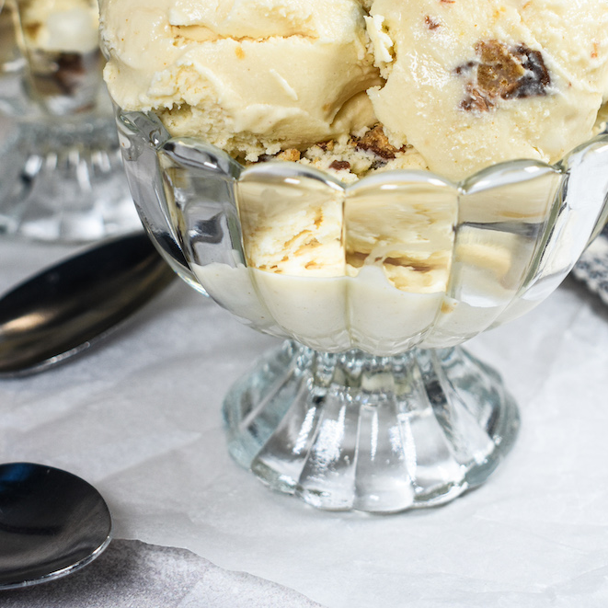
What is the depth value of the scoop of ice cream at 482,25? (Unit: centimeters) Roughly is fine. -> 30 cm.
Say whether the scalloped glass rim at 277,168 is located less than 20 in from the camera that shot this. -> Yes.
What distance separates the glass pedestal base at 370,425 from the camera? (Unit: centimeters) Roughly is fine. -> 33 cm.
